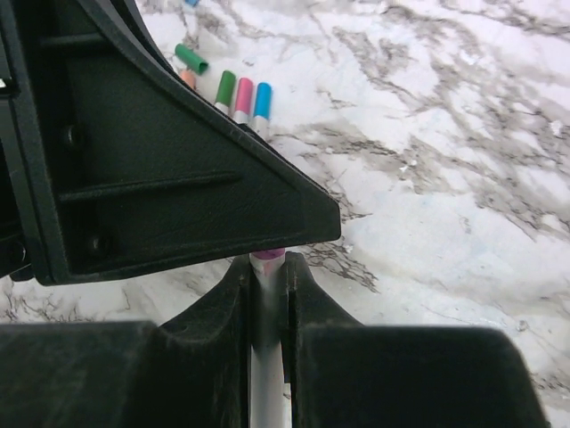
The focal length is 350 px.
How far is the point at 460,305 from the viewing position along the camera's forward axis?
0.250 metres

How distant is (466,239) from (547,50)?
0.167 m

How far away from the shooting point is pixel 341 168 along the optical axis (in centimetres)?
27.7

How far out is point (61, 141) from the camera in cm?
9.0

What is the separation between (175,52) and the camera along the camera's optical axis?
304 mm

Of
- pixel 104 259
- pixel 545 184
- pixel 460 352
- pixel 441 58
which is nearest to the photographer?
pixel 460 352

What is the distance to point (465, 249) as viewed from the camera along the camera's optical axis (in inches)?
10.09

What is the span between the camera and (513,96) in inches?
10.69

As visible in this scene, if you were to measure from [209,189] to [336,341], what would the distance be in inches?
3.03

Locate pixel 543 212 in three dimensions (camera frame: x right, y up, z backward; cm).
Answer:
(18.9, 0.2, -25.4)

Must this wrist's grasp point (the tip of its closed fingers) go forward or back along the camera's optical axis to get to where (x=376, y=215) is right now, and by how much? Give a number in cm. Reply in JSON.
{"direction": "forward", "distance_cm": 11.8}

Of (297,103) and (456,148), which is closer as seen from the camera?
(456,148)

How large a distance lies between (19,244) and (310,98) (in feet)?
0.799

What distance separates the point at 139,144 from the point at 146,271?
36 millimetres

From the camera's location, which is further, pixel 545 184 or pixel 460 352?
pixel 545 184

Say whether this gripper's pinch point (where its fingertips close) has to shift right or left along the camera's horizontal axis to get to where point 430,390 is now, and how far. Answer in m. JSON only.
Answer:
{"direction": "right", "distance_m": 0.019}

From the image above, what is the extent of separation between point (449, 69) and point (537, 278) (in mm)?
173

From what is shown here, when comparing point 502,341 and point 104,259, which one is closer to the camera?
point 502,341

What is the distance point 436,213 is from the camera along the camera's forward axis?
0.263 metres

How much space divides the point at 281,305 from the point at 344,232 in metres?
0.154

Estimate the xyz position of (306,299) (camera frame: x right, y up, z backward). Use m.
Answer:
(0.005, -0.022, -0.092)

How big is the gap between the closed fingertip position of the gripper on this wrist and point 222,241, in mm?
45

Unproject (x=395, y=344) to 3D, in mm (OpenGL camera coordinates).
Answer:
(10, -12, -33)

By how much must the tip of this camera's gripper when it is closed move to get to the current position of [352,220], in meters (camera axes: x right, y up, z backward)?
(0.057, 0.014, -0.120)

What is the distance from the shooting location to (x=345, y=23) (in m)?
0.298

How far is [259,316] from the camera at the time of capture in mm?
122

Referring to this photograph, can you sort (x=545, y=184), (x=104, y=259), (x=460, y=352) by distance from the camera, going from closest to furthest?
(x=460, y=352) → (x=104, y=259) → (x=545, y=184)
